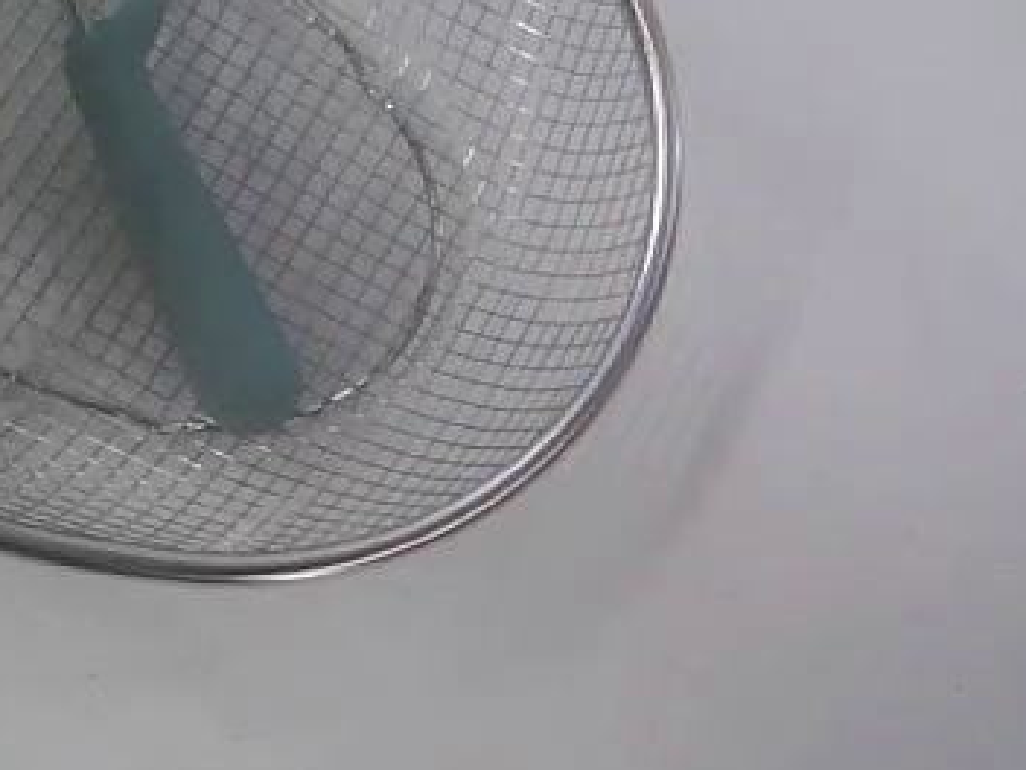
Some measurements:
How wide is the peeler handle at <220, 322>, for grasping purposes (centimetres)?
2.1 centimetres or so.
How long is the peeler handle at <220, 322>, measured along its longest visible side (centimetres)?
Somewhere around 10.4 centimetres.
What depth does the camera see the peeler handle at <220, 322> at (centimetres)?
Maybe 32.6 centimetres.
